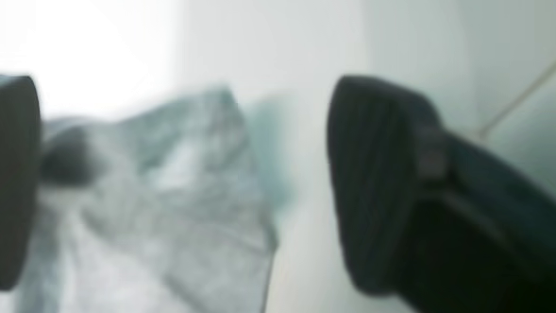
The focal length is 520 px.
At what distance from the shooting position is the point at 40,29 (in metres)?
0.307

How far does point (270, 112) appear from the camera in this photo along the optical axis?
1.002ft

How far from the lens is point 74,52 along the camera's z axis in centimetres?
30.4

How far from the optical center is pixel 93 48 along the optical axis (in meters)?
0.307

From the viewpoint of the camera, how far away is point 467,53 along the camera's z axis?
30.3cm

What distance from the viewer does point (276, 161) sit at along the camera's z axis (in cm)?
29.6

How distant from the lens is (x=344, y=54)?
12.67 inches

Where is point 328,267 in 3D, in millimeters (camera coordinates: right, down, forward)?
(24, 58, 284)

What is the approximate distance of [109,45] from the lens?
1.012ft

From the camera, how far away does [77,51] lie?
30.4cm
